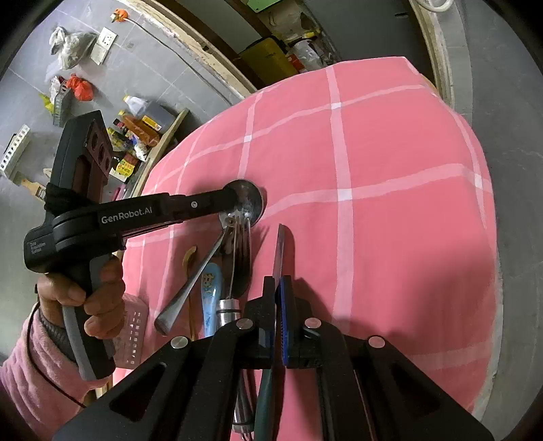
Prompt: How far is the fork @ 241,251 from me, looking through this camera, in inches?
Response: 6 inches

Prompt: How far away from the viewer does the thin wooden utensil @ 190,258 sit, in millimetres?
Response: 202 millimetres

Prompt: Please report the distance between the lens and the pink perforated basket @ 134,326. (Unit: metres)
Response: 0.21 metres

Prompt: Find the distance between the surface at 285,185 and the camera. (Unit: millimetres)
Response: 162 millimetres

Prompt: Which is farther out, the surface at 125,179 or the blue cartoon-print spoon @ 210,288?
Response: the surface at 125,179

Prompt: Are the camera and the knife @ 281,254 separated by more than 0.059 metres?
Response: yes

